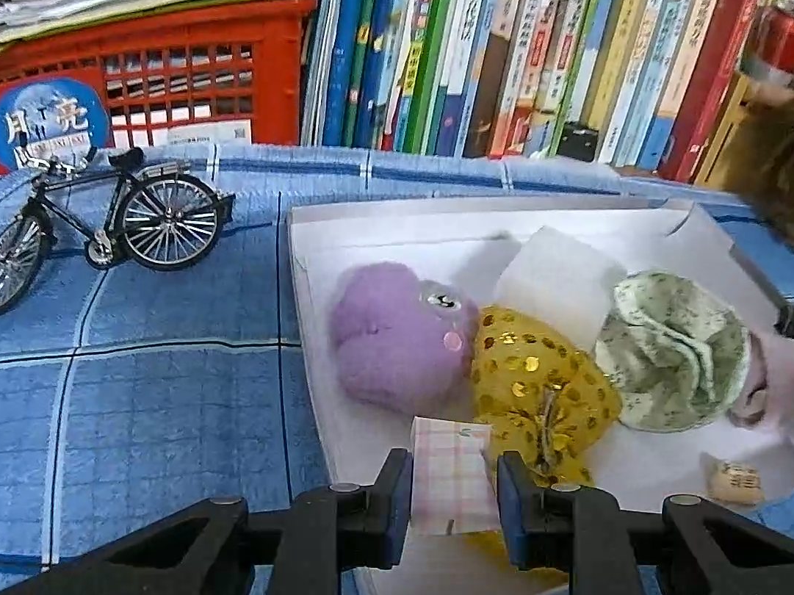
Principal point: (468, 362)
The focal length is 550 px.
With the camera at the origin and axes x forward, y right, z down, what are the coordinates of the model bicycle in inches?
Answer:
(11.6, -6.9, -2.7)
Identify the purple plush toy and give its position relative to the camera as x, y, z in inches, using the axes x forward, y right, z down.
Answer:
(9.5, -1.0, 0.0)
